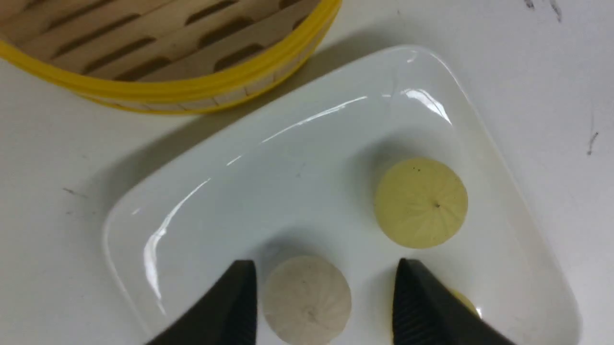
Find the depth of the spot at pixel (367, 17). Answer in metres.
Approximately 0.276 m.
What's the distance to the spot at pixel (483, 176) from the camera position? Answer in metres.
0.277 m, roughly.
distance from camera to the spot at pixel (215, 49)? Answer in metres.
Close to 0.239 m.
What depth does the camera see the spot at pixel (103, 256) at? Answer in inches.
Its depth is about 10.3 in.
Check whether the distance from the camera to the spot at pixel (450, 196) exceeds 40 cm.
No
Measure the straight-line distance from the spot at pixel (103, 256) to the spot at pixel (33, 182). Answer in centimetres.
5.9 cm or so.
